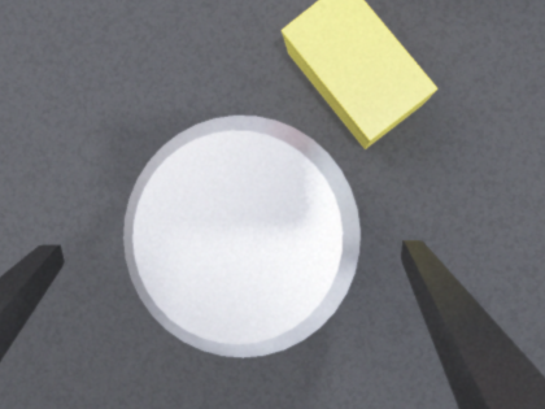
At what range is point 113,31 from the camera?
0.244 m

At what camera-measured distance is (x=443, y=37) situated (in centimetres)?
22.2

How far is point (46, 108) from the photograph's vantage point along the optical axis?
0.818ft

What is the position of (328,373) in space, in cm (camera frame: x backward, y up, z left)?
(-23.1, -8.1, -2.8)

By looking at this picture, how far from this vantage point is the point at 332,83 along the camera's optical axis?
0.196m

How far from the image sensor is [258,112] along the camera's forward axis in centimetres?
23.4

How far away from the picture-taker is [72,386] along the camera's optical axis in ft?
0.815

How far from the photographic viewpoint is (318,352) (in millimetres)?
232

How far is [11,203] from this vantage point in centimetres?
25.2
